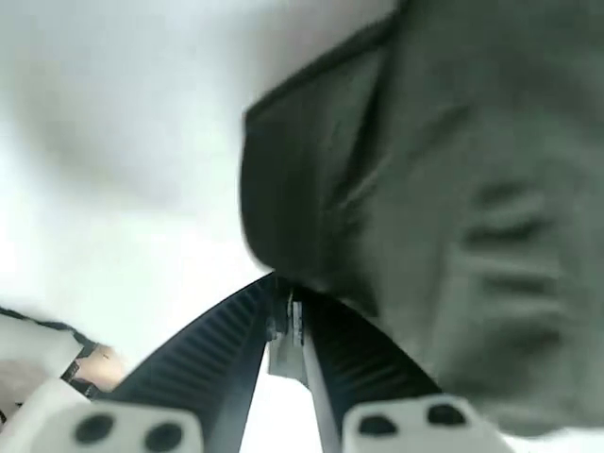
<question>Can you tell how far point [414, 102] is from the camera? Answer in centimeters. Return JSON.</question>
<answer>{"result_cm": 9.8}</answer>
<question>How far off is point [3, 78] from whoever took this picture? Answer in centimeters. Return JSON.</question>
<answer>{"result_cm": 11.1}</answer>
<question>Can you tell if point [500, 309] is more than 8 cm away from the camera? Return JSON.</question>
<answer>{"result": true}</answer>
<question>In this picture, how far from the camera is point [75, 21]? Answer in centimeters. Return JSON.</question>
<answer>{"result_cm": 10.0}</answer>
